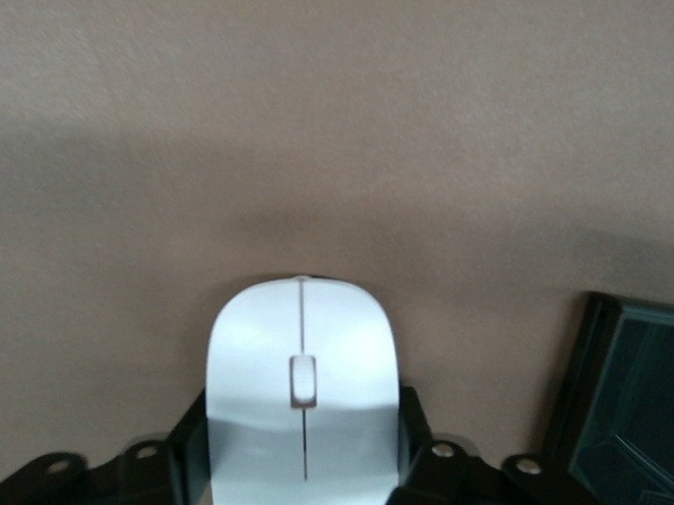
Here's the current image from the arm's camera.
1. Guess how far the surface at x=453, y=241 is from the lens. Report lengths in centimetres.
14.0 centimetres
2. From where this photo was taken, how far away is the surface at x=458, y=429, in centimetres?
15.3 centimetres
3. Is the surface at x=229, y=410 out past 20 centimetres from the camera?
nope
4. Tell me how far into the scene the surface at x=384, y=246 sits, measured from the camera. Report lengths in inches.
5.5 inches
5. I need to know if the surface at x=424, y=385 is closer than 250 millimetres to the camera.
yep
